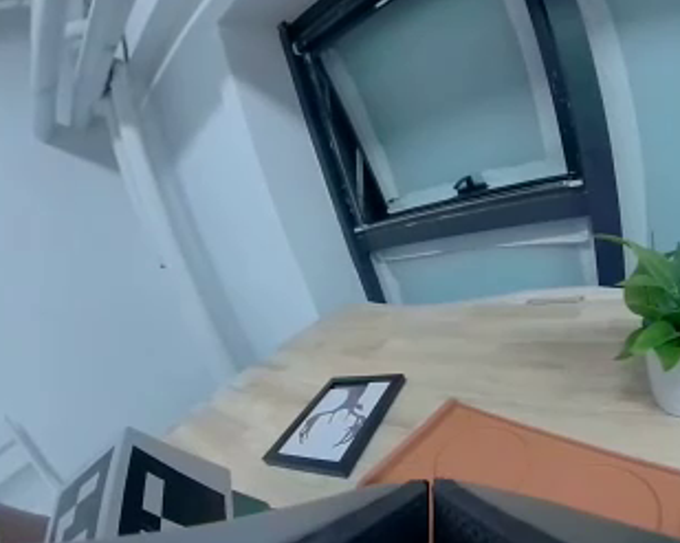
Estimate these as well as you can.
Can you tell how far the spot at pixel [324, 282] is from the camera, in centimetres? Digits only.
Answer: 126.0
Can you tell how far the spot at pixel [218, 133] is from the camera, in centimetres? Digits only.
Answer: 125.3
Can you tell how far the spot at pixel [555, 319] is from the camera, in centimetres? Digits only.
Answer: 49.8
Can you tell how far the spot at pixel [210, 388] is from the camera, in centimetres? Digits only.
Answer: 174.6
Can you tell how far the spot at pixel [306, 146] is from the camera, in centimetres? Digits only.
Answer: 126.4
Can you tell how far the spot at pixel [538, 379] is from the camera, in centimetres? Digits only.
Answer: 37.8
